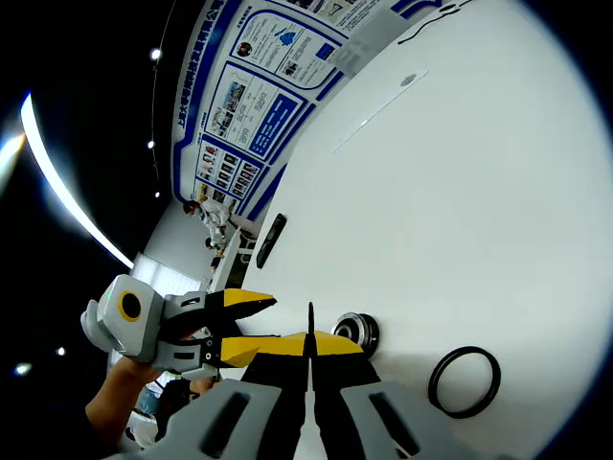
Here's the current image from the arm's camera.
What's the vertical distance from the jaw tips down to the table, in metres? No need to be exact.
0.06
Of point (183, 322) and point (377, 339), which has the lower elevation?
point (377, 339)
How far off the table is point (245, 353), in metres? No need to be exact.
0.09
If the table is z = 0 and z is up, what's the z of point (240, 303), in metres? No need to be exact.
0.10
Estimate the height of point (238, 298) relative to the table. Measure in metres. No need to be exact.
0.10
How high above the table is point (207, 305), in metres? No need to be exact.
0.12
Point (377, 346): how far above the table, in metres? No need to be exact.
0.00
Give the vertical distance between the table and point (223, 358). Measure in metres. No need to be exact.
0.10
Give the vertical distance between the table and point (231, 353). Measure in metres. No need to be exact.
0.10
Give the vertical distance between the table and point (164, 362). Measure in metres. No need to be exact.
0.15
